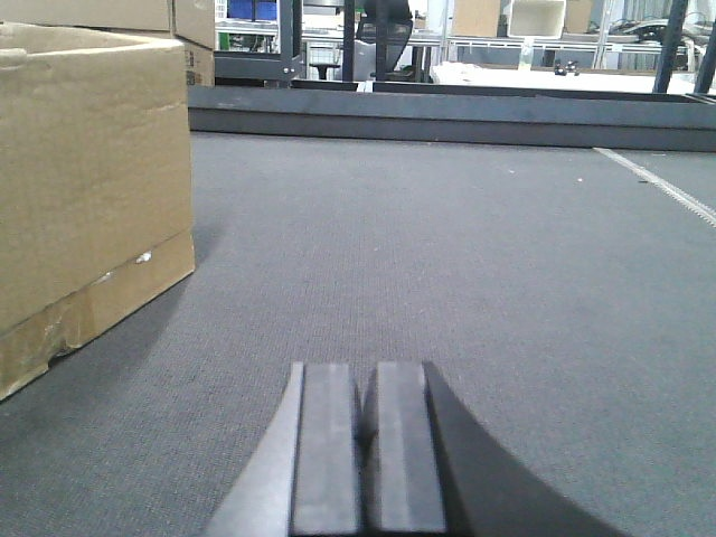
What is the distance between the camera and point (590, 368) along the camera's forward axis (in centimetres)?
38.0

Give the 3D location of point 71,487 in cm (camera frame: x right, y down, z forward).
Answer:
(-14.1, 11.7, 27.6)

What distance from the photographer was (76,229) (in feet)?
1.146

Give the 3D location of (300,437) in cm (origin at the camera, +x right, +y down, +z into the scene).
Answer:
(-0.9, 3.0, 8.9)

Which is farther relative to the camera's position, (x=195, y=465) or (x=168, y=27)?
(x=168, y=27)

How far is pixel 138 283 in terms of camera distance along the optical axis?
1.360 feet

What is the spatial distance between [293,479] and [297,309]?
357mm

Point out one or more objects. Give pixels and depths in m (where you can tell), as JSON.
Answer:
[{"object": "carton", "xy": [91, 180], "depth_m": 0.353}, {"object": "white tub", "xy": [536, 17]}]

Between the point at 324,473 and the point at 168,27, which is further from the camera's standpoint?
the point at 168,27

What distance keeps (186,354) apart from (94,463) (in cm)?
10.1

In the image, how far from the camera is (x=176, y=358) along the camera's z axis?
376mm

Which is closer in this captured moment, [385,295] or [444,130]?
[385,295]

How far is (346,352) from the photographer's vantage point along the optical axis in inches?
15.57

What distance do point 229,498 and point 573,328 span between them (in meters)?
0.393

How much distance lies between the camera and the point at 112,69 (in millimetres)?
354

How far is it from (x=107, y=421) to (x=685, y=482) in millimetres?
315

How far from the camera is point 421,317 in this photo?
0.436 m

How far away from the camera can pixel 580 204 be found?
2.252 feet
